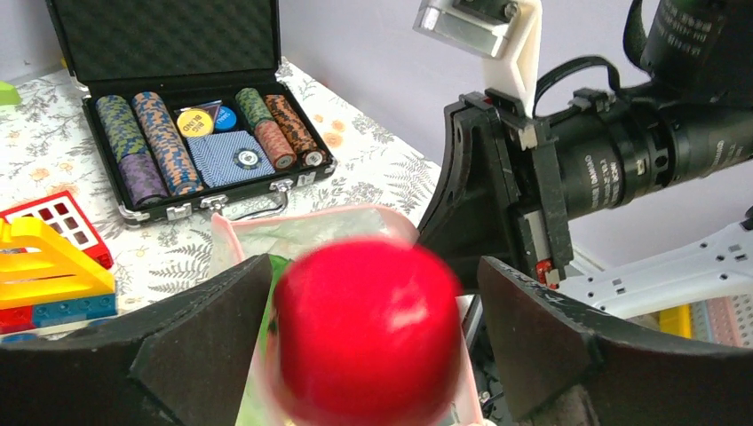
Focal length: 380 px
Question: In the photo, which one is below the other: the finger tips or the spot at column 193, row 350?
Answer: the spot at column 193, row 350

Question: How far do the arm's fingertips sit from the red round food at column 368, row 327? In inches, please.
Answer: about 1.8 in

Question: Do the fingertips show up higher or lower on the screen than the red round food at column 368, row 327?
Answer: higher

